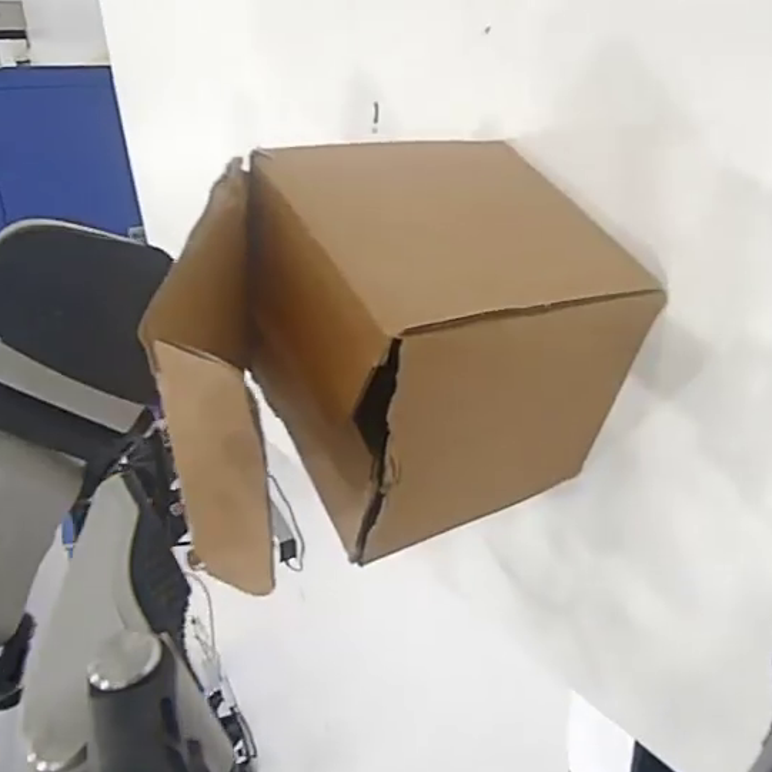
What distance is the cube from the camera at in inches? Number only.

5.8

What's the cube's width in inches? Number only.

4.9

